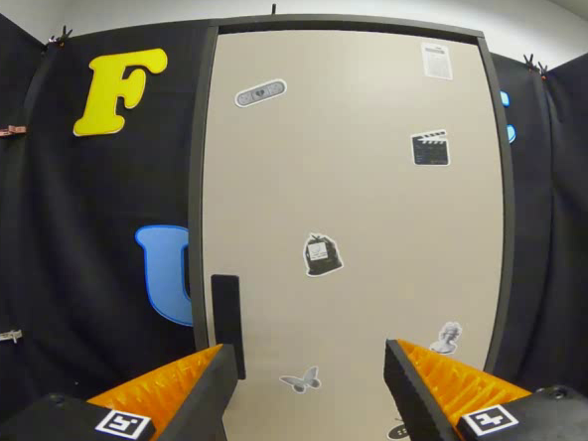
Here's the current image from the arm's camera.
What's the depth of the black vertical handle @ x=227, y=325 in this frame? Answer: roughly 14 inches
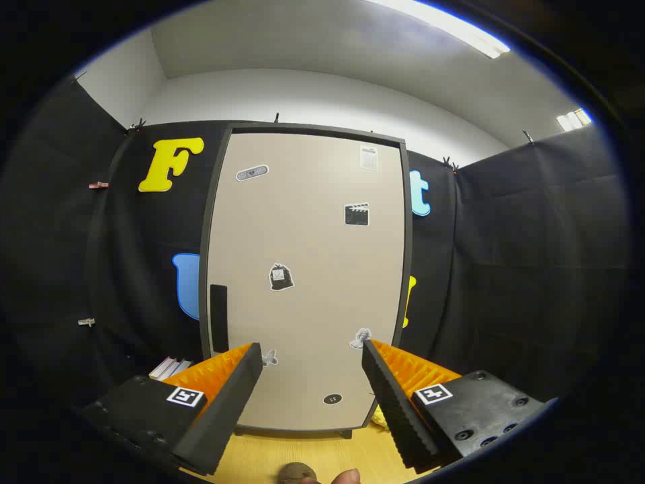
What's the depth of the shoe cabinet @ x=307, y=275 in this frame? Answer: roughly 15 inches
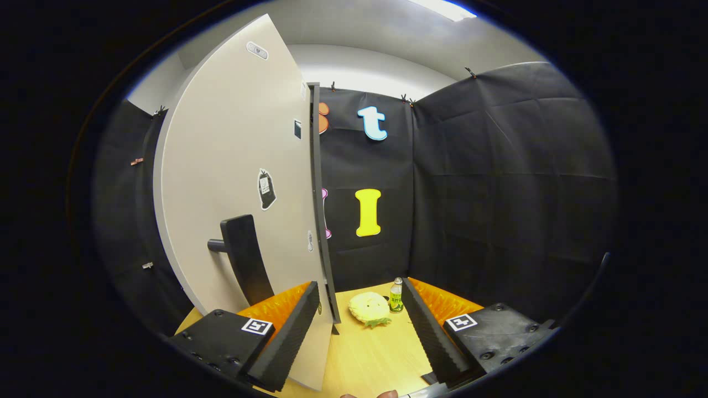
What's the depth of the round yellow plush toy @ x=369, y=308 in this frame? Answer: roughly 13 inches
